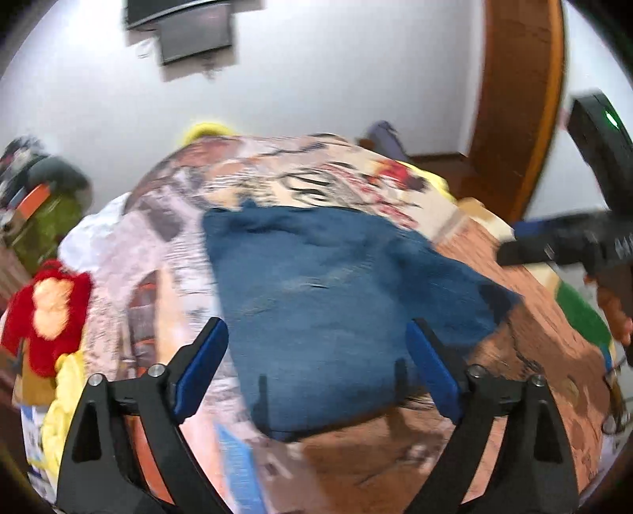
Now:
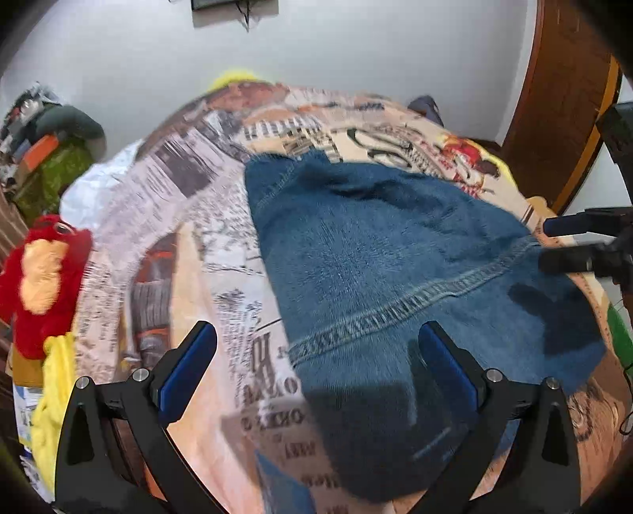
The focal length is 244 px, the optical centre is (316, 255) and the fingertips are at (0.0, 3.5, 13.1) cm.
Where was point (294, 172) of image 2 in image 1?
[227, 221]
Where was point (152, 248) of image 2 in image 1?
[141, 282]
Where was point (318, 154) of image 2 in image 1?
[251, 202]
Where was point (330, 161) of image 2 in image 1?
[258, 207]
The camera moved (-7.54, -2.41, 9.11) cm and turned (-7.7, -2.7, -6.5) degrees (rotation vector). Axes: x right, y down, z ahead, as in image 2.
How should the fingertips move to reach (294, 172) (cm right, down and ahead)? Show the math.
Same point in image 1: (227, 221)
Lens distortion: too large to triangulate
Depth by eye ≈ 20.9 cm
Right of the camera ≈ -2.0 cm
Down from the camera ≈ -7.4 cm
From the fingertips = (right, down, depth) − fingertips = (-2.0, -7.4, 20.9) − (0.0, 3.5, 13.1) = (-2.0, -10.9, 7.8) cm
If I closed now, would that point be between the fingertips? no
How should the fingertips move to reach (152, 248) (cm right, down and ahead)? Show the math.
Same point in image 1: (141, 282)
Lens distortion: too large to triangulate
Depth by eye ≈ 25.3 cm
Right of the camera ≈ -20.5 cm
Down from the camera ≈ -0.9 cm
From the fingertips = (right, down, depth) − fingertips = (-20.5, -0.9, 25.3) − (0.0, 3.5, 13.1) = (-20.5, -4.4, 12.2) cm
If I closed now, would that point be between the fingertips? no
